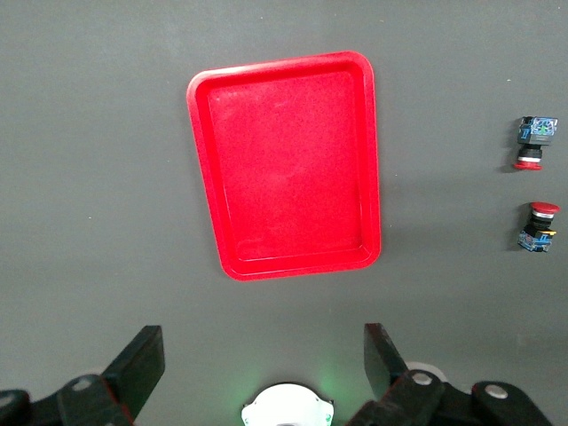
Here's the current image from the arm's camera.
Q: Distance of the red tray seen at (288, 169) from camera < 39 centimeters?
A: No
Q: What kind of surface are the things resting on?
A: They are on a plain, smooth grey surface.
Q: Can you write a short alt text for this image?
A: Overhead view of an empty red tray and two small objects in front of a robot gripper.
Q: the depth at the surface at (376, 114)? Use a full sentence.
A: The distance between the lens and the surface at (376, 114) is 51.8 centimeters.
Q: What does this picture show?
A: An empty red tray lies on a grey surface with two small red-ended objects to its right, while black gripper parts and a white rounded object show along the bottom edge.
